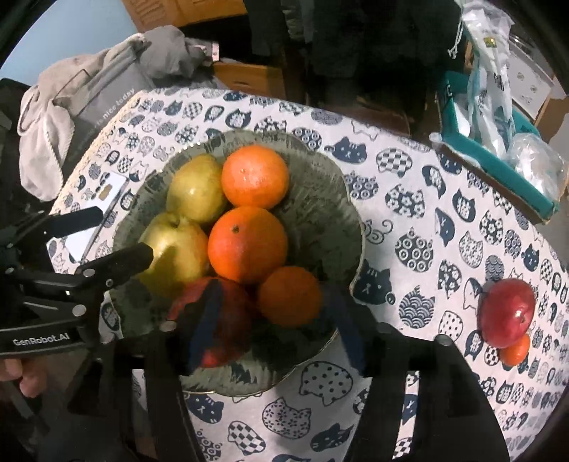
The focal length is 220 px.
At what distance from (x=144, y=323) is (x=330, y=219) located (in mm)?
217

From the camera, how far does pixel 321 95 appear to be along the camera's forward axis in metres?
0.60

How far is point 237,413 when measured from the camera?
0.467 feet

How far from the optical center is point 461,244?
0.541 ft

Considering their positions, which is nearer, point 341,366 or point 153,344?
point 153,344

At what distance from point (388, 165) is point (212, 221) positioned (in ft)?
0.62

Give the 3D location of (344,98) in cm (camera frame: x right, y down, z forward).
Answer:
(22.1, -41.7, 58.4)

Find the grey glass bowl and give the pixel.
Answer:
(320, 185)

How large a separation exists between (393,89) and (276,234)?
1.816 feet

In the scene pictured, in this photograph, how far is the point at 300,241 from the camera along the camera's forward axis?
0.20 m

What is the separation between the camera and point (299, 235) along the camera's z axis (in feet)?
0.67

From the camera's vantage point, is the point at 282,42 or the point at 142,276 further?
the point at 282,42

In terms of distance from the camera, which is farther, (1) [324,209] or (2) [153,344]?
(1) [324,209]

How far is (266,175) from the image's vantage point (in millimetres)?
177

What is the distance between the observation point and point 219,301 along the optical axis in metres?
0.11

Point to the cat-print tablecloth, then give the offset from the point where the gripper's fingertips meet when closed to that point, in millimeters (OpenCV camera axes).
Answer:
(408, 220), offset (117, -45, 40)

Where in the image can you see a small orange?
(515,351)

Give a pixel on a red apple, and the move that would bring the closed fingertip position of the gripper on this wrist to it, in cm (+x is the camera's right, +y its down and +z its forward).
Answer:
(227, 320), offset (-3.1, 2.0, -0.2)

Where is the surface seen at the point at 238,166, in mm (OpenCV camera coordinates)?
(-31, -54, 179)

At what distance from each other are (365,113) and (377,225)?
53.3cm

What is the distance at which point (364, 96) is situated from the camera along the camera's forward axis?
581 mm
